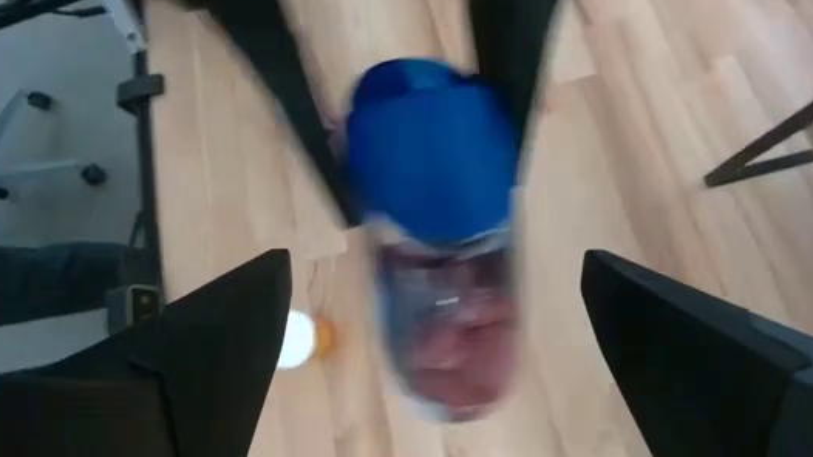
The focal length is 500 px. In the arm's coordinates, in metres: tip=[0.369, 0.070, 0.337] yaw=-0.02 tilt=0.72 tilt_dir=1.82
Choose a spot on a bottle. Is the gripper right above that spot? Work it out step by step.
Bottle: pixel (430, 210)
Spot straight below the gripper: (443, 268)
Gap right in the image ≈ -0.001 m
Gap up in the image ≈ 0.012 m
Image right, in the arm's axes = (cos(yaw), sin(yaw)) = (cos(-0.02), sin(-0.02)) = (1.000, -0.020)
Image up, in the arm's axes = (-sin(yaw), cos(yaw)) = (0.020, 1.000)
Move = gap right · image right + gap up · image up = -0.001 · (1.000, -0.020) + 0.012 · (0.020, 1.000) = (-0.001, 0.012) m
New position = tip + move = (0.369, 0.070) + (-0.001, 0.012) = (0.368, 0.082) m
Length of the move = √((-0.001)² + 0.012²) = 0.012 m
Lined up (within 0.02 m)? 0.012 < 0.02, so yes
